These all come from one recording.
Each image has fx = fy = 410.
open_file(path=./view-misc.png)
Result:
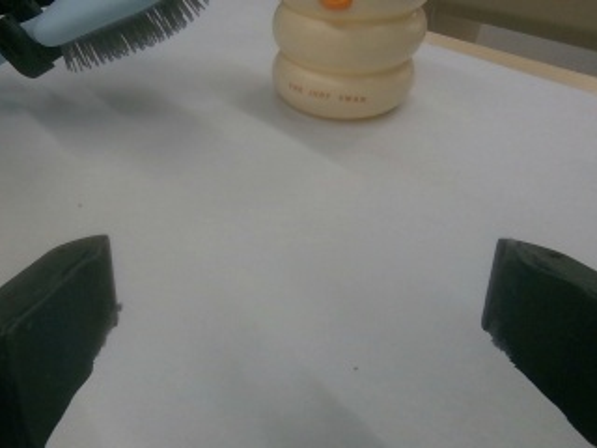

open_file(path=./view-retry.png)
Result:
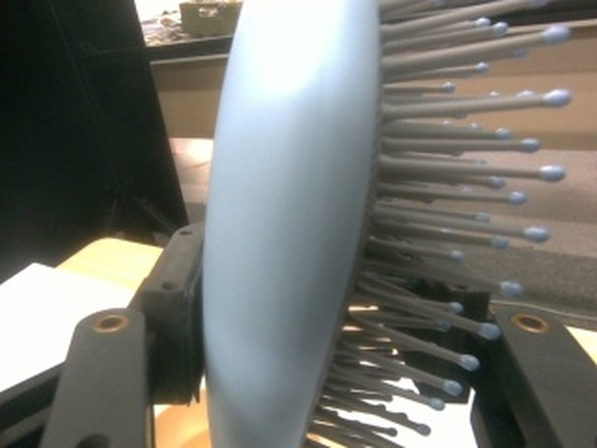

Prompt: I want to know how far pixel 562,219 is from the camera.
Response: Approximately 1567 millimeters.

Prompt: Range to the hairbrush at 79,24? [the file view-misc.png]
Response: Approximately 233 millimeters.

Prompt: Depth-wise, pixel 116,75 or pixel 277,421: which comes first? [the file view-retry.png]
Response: Pixel 277,421.

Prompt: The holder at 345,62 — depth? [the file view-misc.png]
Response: Approximately 256 millimeters.

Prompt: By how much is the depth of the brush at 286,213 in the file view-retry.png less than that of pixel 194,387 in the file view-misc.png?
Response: 91 millimeters.

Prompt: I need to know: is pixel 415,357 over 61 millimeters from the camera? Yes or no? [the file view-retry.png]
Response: Yes.

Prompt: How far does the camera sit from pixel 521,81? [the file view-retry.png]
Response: Approximately 1299 millimeters.

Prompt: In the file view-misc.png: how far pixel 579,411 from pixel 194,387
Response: Approximately 114 millimeters.

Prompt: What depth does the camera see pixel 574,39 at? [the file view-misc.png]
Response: Approximately 1393 millimeters.

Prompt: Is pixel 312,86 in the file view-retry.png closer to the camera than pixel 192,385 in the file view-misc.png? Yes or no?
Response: Yes.

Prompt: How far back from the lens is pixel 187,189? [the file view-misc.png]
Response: Approximately 226 millimeters.

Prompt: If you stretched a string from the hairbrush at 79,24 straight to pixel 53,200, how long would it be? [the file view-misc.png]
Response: Approximately 110 millimeters.

